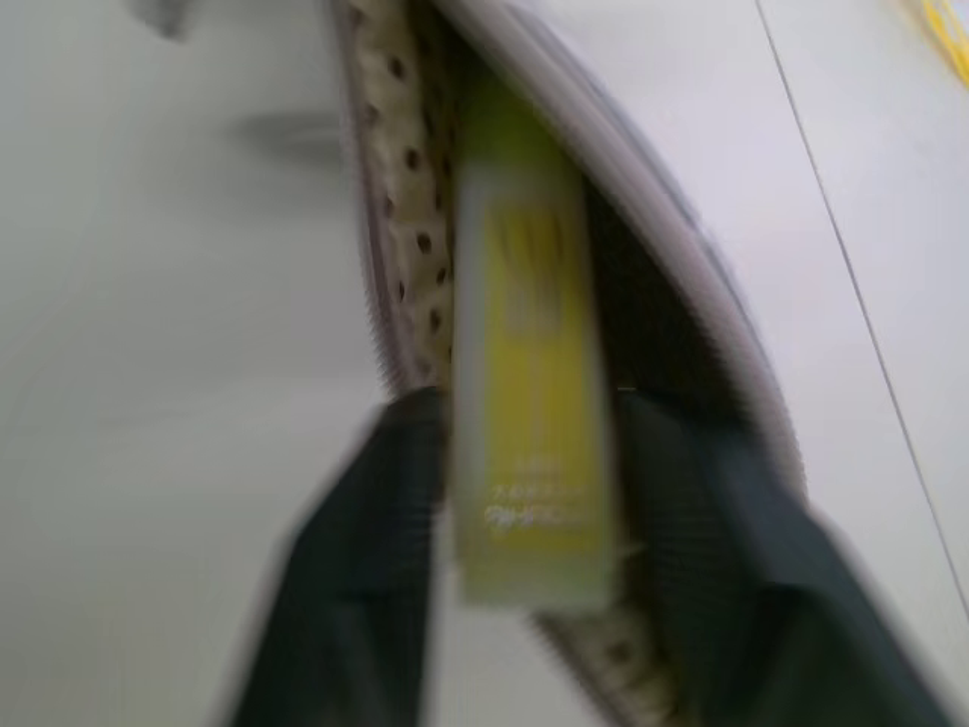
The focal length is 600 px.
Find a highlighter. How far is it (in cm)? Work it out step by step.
Pixel: (521, 409)
Edges: (453, 348), (600, 338)
Size in pixels = √((600 - 453)² + (348 - 338)²) = 147 px
True size ≈ 2.3 cm
Distance = focal length × true size / size in pixels = 600 × 2.3 / 147 = 9.4 cm
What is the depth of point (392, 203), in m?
0.095
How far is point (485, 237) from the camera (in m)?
0.103
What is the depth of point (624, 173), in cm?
7.1
